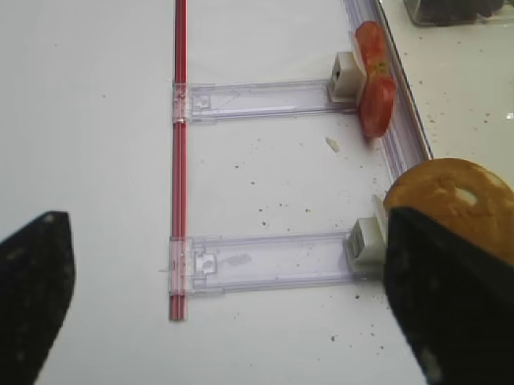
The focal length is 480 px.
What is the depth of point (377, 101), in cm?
35.1
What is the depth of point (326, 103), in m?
0.405
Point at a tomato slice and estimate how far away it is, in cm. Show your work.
Pixel: (377, 99)
Edge pixels: (372, 137), (379, 78)
Size in the image = √((379 - 372)² + (137 - 78)²) = 59 px
Physical size ≈ 4.4 cm
Depth = focal length · physical size / size in the image = 480 · 4.4 / 59 = 35.8 cm
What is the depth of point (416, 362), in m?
0.296
